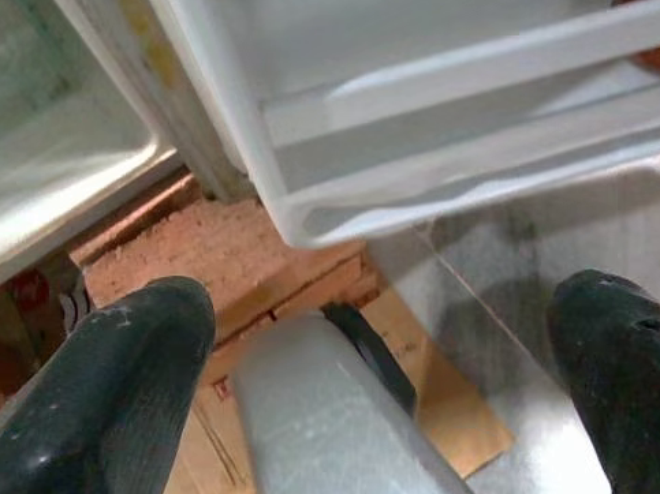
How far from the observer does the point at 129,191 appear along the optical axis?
41.5 centimetres

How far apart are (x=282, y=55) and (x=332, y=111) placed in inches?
4.27

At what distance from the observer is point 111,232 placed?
0.432 m

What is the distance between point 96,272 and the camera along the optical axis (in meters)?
0.422

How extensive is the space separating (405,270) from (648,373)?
0.534m

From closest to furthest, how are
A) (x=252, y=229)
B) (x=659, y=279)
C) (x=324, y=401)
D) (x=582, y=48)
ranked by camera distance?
(x=324, y=401)
(x=582, y=48)
(x=252, y=229)
(x=659, y=279)

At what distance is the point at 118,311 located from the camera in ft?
0.247

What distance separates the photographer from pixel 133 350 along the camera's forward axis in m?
0.069

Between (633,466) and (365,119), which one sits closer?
(633,466)

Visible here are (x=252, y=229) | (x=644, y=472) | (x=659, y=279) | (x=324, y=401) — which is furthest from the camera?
(x=659, y=279)

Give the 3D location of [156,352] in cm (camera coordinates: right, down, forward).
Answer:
(-2.3, 1.4, 7.4)

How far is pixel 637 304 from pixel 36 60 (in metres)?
0.443

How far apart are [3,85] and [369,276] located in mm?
327

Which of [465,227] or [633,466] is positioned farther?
[465,227]

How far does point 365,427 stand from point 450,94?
0.470ft

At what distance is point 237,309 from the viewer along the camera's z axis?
41.4 centimetres

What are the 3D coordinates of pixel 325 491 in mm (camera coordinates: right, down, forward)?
(-1, 71, 159)

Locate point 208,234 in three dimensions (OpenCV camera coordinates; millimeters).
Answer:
(-91, -9, 421)

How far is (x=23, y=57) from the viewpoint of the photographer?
1.336 ft

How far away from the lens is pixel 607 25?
0.234 metres

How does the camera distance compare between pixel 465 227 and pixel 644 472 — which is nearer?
pixel 644 472

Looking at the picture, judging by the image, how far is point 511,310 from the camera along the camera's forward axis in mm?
573
